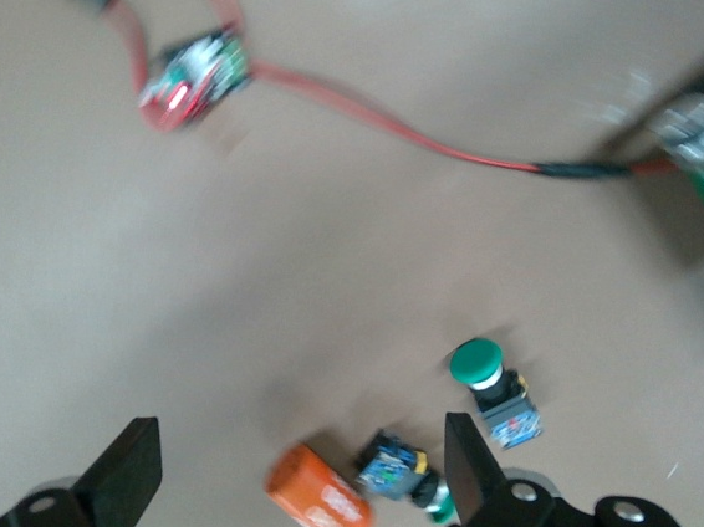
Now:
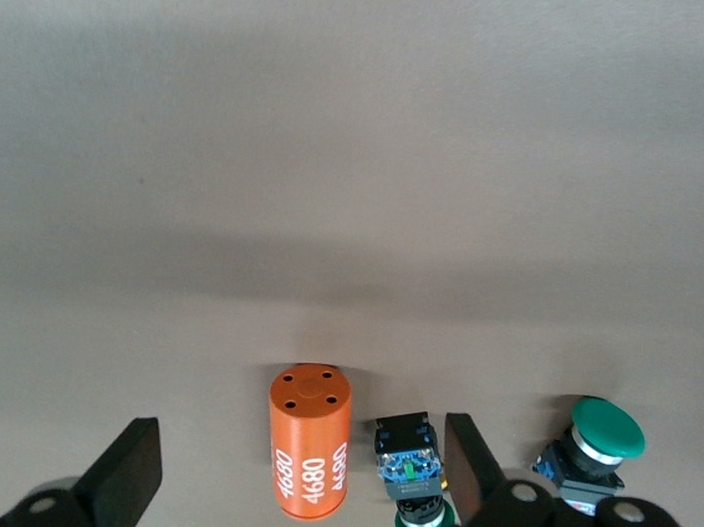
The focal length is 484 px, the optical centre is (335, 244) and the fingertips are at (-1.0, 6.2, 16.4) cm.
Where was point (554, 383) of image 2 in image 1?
[432, 355]
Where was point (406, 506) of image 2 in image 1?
[412, 498]
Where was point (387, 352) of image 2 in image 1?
[322, 407]
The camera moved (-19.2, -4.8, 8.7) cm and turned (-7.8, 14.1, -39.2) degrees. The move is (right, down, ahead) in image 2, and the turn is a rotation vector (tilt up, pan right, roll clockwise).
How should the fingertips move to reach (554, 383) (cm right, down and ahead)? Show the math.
Match in image 1: (432, 355)
Lens distortion: small
Corrected for the turn = (432, 355) rotated by (7.8, -14.1, 39.2) degrees = (252, 288)
Parallax in x = 252 - 554 = -302 px
Pixels from centre = 252 - 335 = -83 px
Depth = (focal length × move right - pixels from centre × move ahead) / parallax = (484 × (-19.2) - (-83) × 8.7) / (-302) = (-9292.8 - (-722.1)) / (-302) = -8570.7 / (-302) = 28.4 cm
Right of the camera ≈ 12.9 cm
Down from the camera ≈ 8.3 cm
Offset = (right, down, depth) - fingertips = (12.9, 8.3, 28.4) - (-1.0, 6.2, 16.4) = (13.9, 2.1, 12.0) cm
Would closing now pinch that exact spot? no
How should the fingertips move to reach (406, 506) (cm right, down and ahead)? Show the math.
Match in image 1: (412, 498)
Lens distortion: small
Corrected for the turn = (412, 498) rotated by (7.8, -14.1, 39.2) degrees = (148, 383)
Parallax in x = 148 - 406 = -258 px
Pixels from centre = 148 - 335 = -187 px
Depth = (focal length × move right - pixels from centre × move ahead) / parallax = (484 × (-19.2) - (-187) × 8.7) / (-258) = (-9292.8 - (-1626.9)) / (-258) = -7665.9 / (-258) = 29.7 cm
Right of the camera ≈ 4.4 cm
Down from the camera ≈ 16.3 cm
Offset = (right, down, depth) - fingertips = (4.4, 16.3, 29.7) - (-1.0, 6.2, 16.4) = (5.4, 10.1, 13.3) cm
Would closing now pinch that exact spot? no
